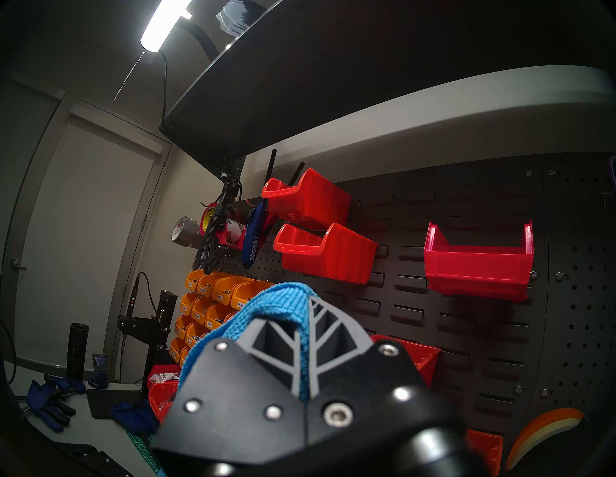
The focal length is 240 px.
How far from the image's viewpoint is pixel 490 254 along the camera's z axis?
0.20 meters

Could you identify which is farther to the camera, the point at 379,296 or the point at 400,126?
the point at 400,126

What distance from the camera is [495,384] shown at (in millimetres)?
250

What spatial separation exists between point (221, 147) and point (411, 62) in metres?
0.66

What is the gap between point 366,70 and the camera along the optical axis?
42.8 centimetres

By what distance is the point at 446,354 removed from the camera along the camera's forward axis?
304 millimetres

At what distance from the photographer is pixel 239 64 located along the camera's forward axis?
0.45 meters

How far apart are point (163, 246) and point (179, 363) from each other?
121.6cm

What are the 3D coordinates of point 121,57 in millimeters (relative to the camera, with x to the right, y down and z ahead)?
(-1701, -1681, 1698)

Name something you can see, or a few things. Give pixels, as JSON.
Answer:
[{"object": "towel", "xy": [283, 296]}]

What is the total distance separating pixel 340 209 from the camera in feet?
1.54

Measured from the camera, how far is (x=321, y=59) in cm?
42.0

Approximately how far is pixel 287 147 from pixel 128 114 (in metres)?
1.94

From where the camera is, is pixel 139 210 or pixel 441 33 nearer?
pixel 441 33

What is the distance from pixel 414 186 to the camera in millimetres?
416

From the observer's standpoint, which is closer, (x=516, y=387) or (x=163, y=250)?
(x=516, y=387)

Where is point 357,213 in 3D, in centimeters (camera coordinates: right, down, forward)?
(11.0, -4.8, 48.1)

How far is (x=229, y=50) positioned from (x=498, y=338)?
674mm
